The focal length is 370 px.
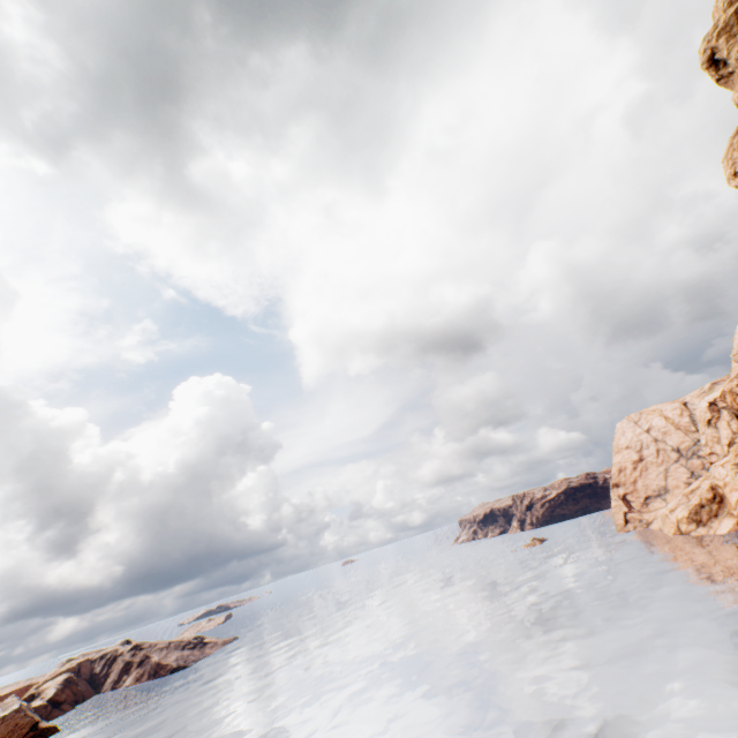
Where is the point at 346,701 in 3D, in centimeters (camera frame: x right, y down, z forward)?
(-291, 4308, 4778)

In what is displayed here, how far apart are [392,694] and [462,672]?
9.10 metres

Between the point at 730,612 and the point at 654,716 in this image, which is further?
the point at 730,612

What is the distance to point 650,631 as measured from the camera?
40.7 m

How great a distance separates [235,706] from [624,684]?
189 feet

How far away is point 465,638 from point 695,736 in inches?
1434

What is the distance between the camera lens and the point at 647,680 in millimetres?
32281

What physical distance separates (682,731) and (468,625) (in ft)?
133

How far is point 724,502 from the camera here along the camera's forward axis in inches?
2778

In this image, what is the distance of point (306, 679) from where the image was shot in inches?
2405

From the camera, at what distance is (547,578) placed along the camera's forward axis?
75.3 metres

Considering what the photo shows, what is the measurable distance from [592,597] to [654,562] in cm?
1692

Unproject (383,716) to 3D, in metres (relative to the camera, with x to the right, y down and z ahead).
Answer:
(1.60, 38.51, 40.88)

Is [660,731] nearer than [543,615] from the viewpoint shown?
Yes

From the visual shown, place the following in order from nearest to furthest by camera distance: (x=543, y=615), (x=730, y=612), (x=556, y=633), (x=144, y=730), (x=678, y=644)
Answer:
(x=678, y=644)
(x=730, y=612)
(x=556, y=633)
(x=543, y=615)
(x=144, y=730)

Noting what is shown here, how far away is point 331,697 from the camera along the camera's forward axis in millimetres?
50719

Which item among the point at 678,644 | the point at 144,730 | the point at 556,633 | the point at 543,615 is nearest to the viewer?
the point at 678,644

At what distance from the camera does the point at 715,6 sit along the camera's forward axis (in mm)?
23750

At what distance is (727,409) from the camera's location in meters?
78.8

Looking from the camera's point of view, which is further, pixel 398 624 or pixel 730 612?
pixel 398 624

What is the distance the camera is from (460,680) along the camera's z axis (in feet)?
142

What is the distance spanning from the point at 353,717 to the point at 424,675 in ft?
34.7

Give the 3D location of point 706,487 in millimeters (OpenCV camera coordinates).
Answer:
(67641, 23703, 74000)
